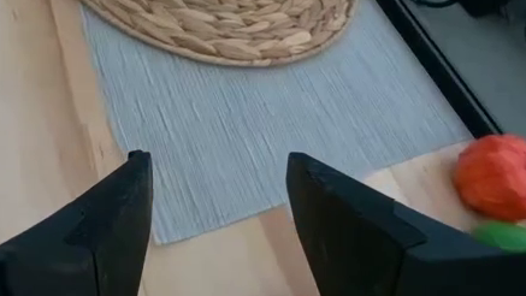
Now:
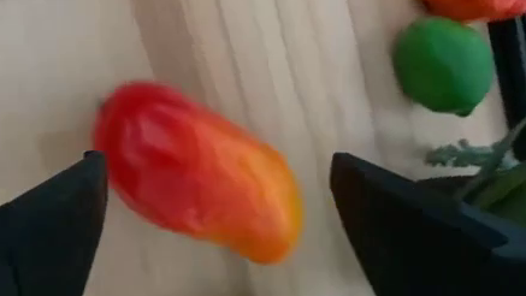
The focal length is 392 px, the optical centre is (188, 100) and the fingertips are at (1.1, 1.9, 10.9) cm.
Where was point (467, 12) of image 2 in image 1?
[513, 216]
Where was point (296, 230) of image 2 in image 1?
out of view
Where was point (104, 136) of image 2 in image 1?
out of view
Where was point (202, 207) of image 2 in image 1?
out of view
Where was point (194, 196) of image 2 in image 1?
out of view
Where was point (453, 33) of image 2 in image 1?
[511, 232]
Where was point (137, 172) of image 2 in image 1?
out of view
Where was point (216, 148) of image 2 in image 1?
out of view
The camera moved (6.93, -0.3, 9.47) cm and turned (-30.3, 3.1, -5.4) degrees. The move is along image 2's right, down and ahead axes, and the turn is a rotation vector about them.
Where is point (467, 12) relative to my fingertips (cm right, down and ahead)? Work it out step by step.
Match in image 1: (513, 216)
Lens distortion: small, but the parallax is too slight for a reliable depth
Depth ≈ 25.2 cm
Right of the camera ≈ 18.1 cm
Down from the camera ≈ -5.7 cm
From the fingertips = (right, down, depth) − fingertips = (18.1, -5.7, 25.2) − (1.1, 1.9, 10.9) = (17.0, -7.6, 14.3) cm
Would closing now pinch that exact spot? no
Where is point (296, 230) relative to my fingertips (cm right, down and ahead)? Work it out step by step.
Match in image 1: out of view, so can't triangulate
Depth ≈ 18.7 cm
Right of the camera = (x − centre x) × depth ÷ focal length = (296 − 188) × 18.7 ÷ 392 = 5.2 cm
Down from the camera = (y − centre y) × depth ÷ focal length = (230 − 100) × 18.7 ÷ 392 = 6.2 cm
From the fingertips = (right, down, depth) − fingertips = (5.2, 6.2, 18.7) − (1.1, 1.9, 10.9) = (4.1, 4.3, 7.8) cm
Would closing now pinch that exact spot? no
